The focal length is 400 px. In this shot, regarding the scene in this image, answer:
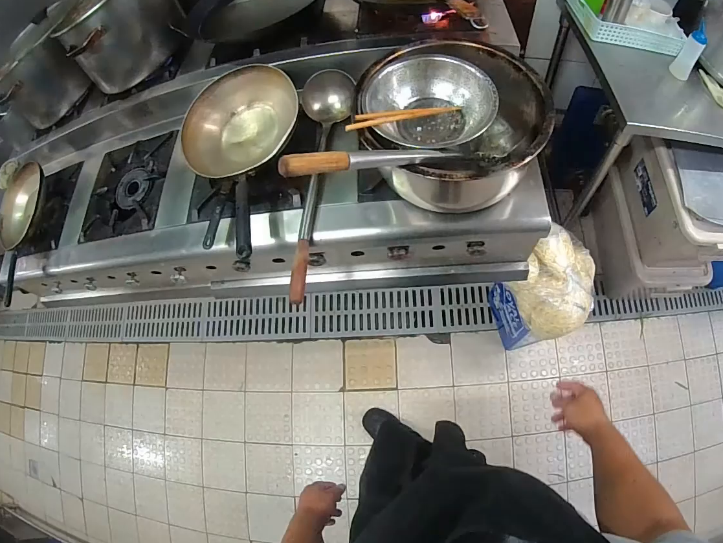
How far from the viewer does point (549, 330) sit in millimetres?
988

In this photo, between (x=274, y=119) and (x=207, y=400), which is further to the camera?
(x=207, y=400)

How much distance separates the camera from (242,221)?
0.70m

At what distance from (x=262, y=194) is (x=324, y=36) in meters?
0.42

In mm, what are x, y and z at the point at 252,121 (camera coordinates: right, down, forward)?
(-254, -337, 839)

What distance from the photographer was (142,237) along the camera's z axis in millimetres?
878

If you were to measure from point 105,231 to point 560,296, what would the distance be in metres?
1.24

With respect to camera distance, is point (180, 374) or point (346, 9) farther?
point (180, 374)

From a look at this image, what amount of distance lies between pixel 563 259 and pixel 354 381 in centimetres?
84.6

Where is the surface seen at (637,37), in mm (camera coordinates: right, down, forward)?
(733, -676, 768)

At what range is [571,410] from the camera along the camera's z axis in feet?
1.81

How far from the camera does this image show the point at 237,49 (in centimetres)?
86.9

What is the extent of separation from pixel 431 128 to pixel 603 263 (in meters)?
1.19

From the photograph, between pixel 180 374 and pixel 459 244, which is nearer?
pixel 459 244

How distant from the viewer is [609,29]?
776 mm

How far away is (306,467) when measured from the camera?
1.34 metres

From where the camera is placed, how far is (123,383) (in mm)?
1555

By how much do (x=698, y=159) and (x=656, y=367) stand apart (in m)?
0.85

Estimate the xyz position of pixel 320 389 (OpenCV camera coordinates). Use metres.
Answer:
(-0.160, 0.431, 1.427)

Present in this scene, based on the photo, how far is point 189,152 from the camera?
804mm

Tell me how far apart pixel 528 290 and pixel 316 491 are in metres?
0.74
